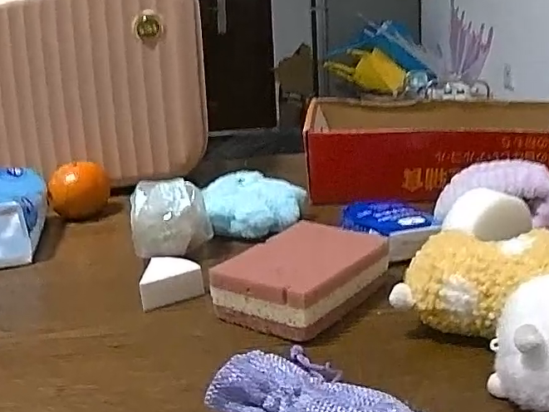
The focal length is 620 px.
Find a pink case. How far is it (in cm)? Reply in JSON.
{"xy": [72, 64], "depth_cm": 56.9}
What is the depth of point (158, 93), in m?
0.60
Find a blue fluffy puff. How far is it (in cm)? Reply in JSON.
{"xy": [247, 203], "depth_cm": 49.2}
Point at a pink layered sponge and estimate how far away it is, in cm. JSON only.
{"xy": [298, 282], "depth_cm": 34.4}
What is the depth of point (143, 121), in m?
0.61
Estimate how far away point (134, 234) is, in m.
0.44
